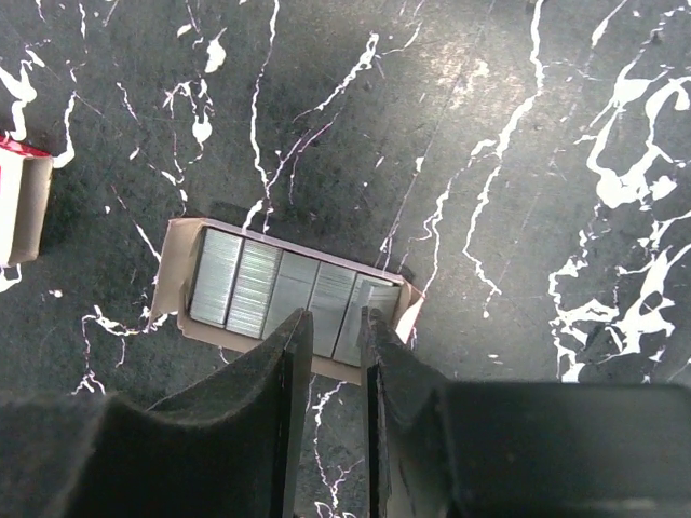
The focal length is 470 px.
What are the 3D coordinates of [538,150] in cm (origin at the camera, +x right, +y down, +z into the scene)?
(6.1, -3.4, 14.5)

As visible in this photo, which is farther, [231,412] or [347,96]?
[347,96]

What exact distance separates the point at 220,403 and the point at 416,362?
0.136 feet

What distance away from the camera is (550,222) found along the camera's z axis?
6.03 inches

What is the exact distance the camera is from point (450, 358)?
0.17 meters

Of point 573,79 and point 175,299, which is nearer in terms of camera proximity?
point 573,79

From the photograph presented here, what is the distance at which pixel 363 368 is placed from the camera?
166mm

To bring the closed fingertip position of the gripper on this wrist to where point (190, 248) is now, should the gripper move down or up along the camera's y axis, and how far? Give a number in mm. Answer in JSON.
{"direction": "up", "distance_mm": 23}

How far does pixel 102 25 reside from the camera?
139 millimetres

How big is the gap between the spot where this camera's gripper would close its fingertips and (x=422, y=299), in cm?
3.5

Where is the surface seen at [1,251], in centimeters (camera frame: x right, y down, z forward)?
(-10.8, -0.2, 14.8)

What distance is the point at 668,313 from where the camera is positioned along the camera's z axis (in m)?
0.16

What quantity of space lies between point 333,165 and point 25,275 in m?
0.12

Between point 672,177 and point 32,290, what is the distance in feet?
0.73

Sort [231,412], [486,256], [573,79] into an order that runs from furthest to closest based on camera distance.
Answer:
[486,256] → [573,79] → [231,412]

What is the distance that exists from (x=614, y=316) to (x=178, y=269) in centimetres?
15.4

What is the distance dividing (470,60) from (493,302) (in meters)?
0.08

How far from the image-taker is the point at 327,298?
6.29 inches

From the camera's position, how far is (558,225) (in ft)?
0.50

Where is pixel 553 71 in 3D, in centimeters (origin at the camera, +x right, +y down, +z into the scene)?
(6.2, -5.6, 13.8)

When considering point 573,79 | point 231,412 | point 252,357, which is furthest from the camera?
point 573,79

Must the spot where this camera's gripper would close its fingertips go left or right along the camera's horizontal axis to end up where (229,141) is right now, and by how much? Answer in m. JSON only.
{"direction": "left", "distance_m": 0.033}

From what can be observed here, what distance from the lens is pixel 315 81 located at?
14.1 centimetres

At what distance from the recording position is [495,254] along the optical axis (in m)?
0.16

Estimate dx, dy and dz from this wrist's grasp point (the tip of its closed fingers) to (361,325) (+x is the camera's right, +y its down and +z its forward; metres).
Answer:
(0.009, 0.004, 0.015)

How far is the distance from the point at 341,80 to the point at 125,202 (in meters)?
0.08

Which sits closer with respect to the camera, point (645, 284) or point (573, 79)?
point (573, 79)
